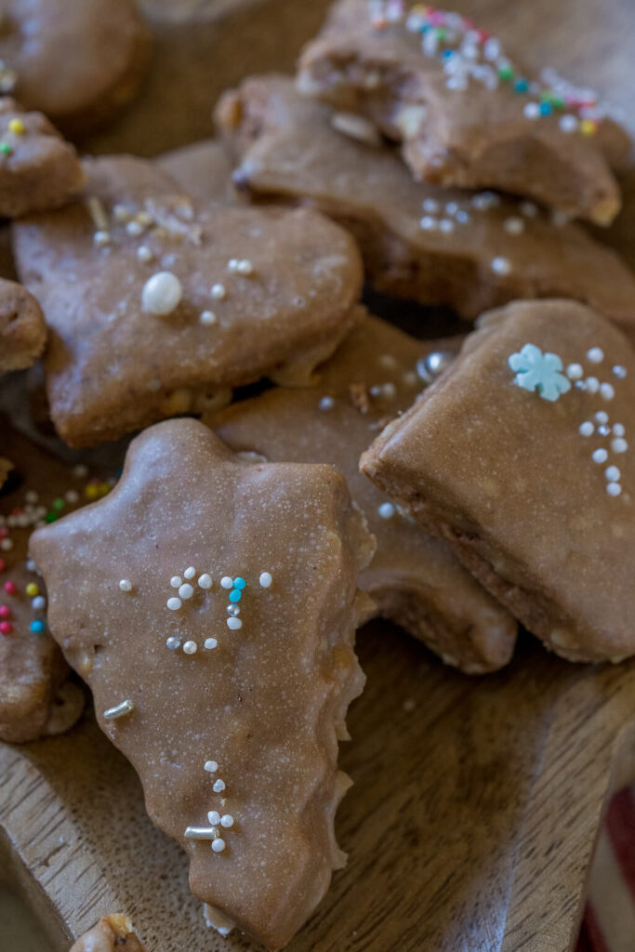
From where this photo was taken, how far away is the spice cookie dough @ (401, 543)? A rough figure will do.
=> 18 cm
